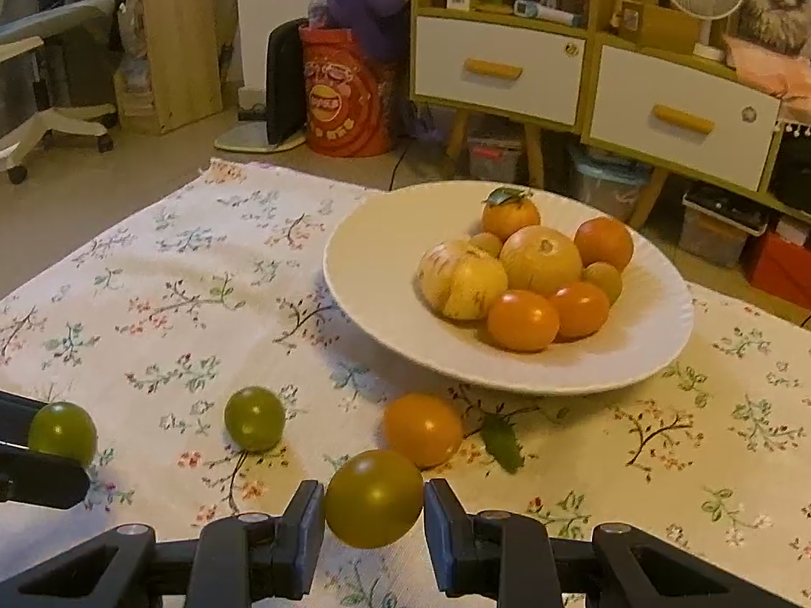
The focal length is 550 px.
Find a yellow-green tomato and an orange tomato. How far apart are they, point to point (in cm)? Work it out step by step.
Yellow-green tomato: pixel (375, 492), depth ≈ 14.7 cm
Orange tomato: pixel (523, 322), depth ≈ 27.2 cm
Difference across the image ≈ 9.4 cm
Depth difference = 27.2 - 14.7 = 12.5 cm
Total distance = sqrt(difference across the image^2 + depth difference^2) = sqrt(9.4^2 + 12.5^2) = 15.6 cm
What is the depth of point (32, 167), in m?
1.509
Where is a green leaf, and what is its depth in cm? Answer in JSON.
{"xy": [498, 436], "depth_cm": 25.6}
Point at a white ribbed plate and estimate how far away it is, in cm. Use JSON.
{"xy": [375, 248], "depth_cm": 32.2}
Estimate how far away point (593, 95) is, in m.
0.908
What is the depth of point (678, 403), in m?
0.264
